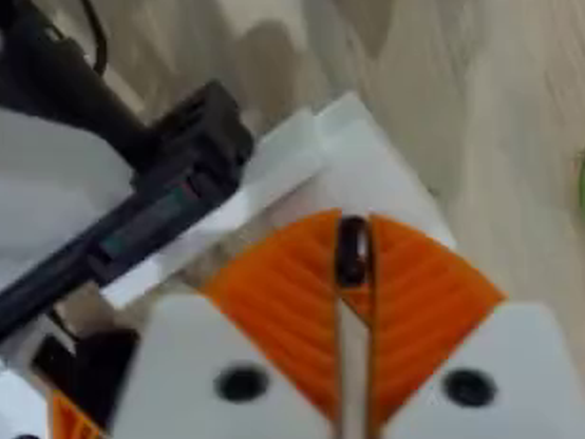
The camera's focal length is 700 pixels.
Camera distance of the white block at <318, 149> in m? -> Roughly 0.186m from the viewpoint.
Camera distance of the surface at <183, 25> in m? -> Roughly 0.350m.
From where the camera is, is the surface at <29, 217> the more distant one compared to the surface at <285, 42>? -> no
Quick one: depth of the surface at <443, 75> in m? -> About 0.352m from the camera.
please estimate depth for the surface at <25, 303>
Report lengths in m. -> Around 0.198m.
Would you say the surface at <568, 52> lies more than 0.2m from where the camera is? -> yes
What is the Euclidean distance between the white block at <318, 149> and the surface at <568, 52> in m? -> Straight line: 0.216m.
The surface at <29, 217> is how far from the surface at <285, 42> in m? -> About 0.216m.
